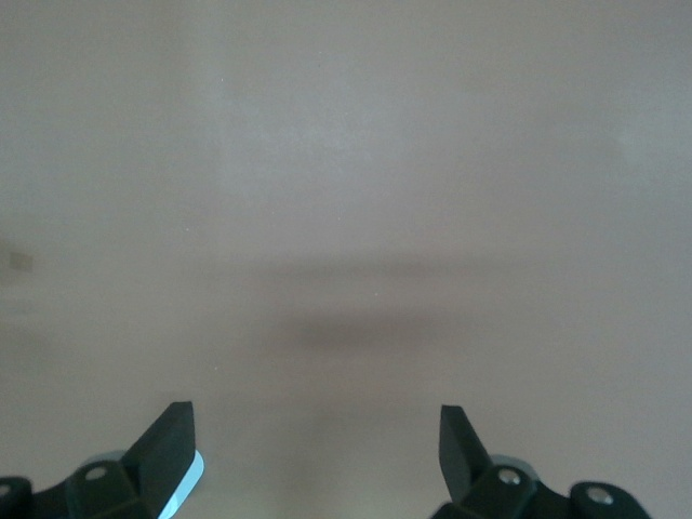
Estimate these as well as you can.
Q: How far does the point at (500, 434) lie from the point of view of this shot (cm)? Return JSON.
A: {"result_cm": 63.3}
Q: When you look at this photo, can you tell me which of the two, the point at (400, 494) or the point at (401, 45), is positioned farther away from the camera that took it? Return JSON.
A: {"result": "point at (400, 494)"}
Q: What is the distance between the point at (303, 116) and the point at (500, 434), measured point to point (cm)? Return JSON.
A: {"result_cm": 54.6}
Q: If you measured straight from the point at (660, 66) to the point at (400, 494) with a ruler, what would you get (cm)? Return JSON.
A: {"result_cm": 71.1}
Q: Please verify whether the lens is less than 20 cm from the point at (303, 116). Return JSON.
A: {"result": false}
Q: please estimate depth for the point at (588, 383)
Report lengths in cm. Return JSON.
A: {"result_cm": 62.4}
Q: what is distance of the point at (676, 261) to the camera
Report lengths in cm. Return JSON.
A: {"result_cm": 59.6}
